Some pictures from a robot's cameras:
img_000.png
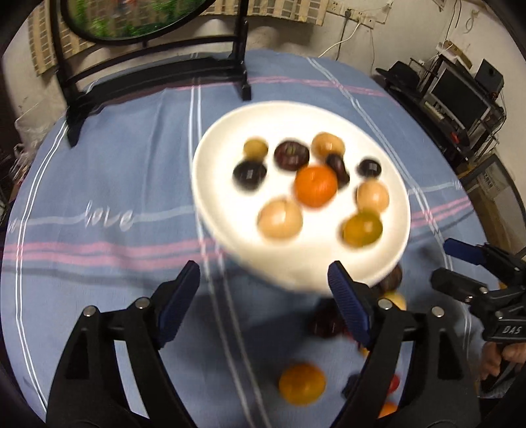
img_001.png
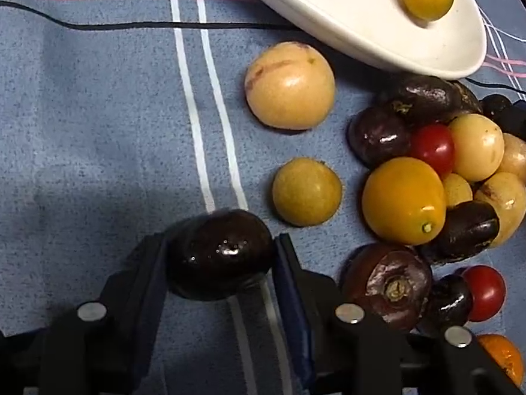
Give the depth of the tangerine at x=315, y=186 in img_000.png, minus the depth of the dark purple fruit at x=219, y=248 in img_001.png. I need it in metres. 0.079 m
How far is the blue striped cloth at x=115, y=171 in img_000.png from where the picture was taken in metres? approximately 0.206 m
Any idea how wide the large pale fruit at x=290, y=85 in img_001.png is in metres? approximately 0.040 m
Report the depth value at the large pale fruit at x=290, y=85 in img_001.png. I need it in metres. approximately 0.146 m
